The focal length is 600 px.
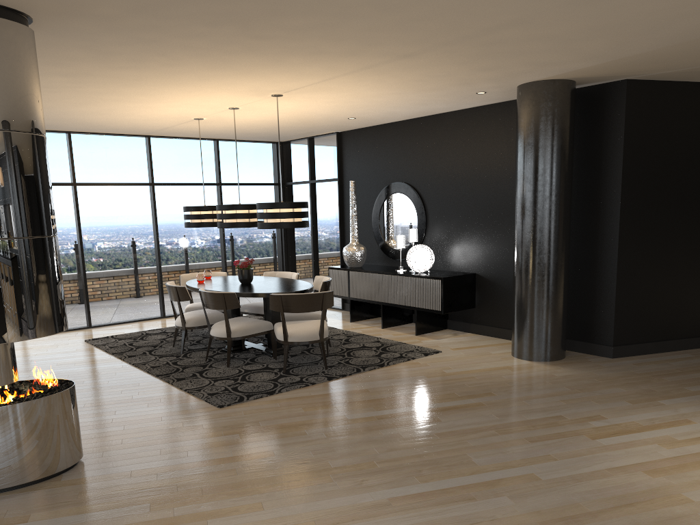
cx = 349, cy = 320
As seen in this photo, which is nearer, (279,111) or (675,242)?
(675,242)

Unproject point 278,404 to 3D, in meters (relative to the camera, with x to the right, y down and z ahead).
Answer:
(-0.60, 0.70, 5.06)

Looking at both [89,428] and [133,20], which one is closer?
[133,20]

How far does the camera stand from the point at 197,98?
6096mm

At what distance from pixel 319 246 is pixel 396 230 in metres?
1.86

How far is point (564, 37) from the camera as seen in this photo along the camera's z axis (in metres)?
4.25

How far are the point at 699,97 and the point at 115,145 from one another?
24.1ft

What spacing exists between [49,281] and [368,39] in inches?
104

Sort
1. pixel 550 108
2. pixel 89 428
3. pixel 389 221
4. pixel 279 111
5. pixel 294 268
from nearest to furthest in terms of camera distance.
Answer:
pixel 89 428 < pixel 550 108 < pixel 279 111 < pixel 389 221 < pixel 294 268

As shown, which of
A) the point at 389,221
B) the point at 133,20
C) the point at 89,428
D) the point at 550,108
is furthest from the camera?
the point at 389,221

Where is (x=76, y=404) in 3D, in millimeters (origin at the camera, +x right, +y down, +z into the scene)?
(-1776, 545, 3914)

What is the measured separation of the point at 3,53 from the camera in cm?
330

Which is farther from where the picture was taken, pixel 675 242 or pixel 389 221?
pixel 389 221

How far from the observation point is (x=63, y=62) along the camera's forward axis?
4534mm

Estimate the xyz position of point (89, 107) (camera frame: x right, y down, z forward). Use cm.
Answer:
(-279, -228, 646)

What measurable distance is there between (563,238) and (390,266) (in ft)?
9.77

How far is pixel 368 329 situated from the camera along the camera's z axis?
8034 millimetres

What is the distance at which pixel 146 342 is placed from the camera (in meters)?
7.53

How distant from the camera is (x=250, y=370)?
19.9 feet

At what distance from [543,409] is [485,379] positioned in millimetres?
930

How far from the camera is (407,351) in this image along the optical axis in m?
6.71

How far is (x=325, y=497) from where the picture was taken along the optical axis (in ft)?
11.2

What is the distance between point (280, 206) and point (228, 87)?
119 cm
